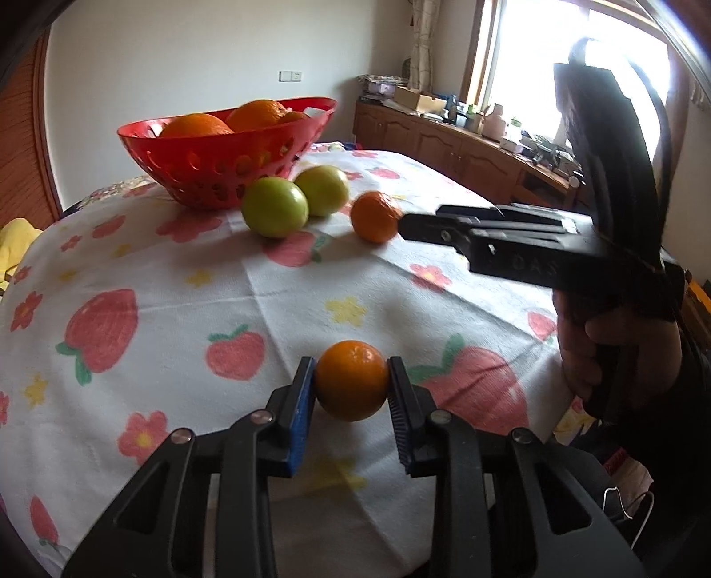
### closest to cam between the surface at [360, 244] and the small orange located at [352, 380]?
small orange located at [352, 380]

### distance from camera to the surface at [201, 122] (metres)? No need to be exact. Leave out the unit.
0.18

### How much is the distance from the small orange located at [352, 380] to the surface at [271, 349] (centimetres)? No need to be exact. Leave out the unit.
6

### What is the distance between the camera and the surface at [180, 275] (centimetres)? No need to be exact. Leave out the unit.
17

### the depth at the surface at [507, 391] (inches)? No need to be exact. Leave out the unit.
5

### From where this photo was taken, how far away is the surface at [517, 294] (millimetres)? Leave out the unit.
209

